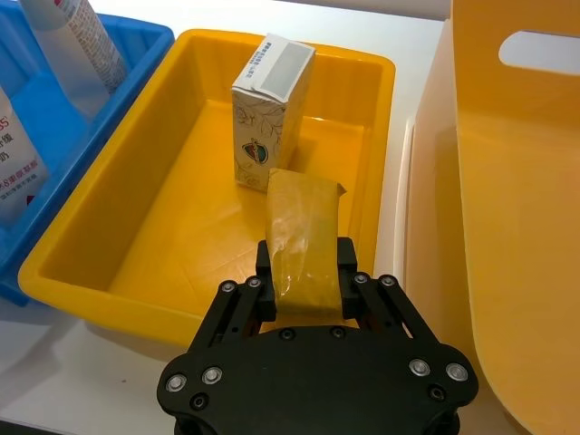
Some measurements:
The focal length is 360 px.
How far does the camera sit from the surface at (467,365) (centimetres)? 10.6 cm.
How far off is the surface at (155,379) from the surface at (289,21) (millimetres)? 408 mm.
